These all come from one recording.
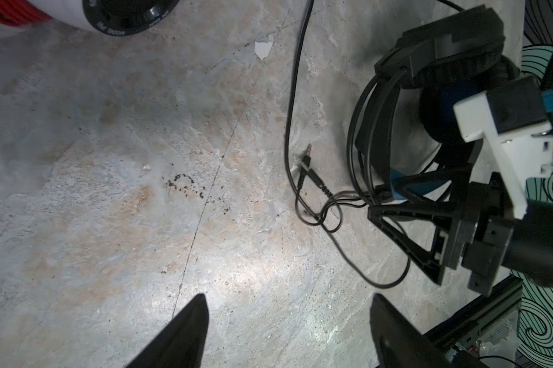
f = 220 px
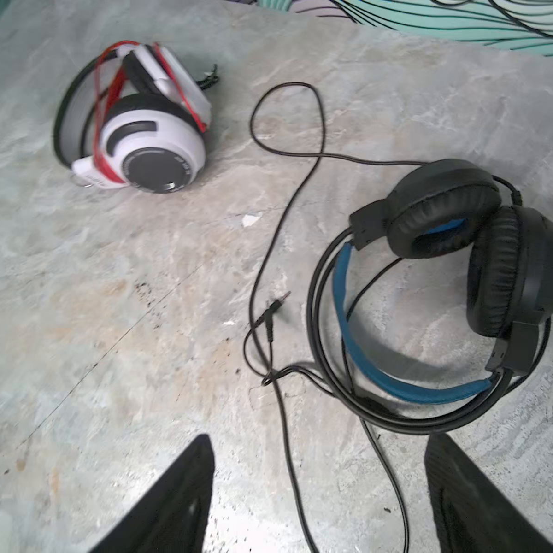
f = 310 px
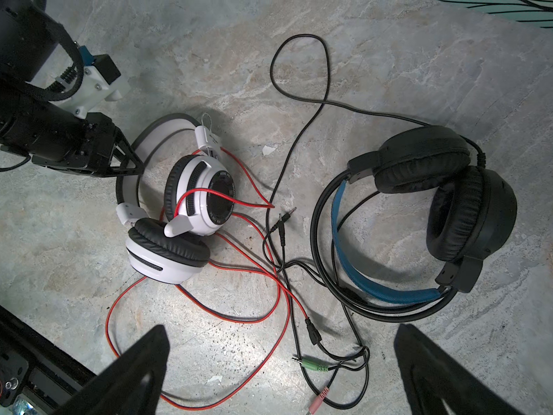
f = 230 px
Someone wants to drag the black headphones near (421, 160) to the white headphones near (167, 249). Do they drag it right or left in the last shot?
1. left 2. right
1.
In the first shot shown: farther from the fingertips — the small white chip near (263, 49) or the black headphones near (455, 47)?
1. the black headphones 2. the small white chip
1.
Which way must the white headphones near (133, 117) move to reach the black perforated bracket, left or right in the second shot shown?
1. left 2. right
2.
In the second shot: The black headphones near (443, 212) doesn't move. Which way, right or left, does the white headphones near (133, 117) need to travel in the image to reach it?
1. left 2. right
2.
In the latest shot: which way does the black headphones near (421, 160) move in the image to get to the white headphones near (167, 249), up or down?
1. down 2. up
1.
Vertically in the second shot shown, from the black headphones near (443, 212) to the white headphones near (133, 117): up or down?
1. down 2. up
2.
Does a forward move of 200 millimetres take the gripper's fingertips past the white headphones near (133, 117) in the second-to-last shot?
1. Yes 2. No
2.
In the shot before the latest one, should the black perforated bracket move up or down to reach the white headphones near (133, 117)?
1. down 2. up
2.
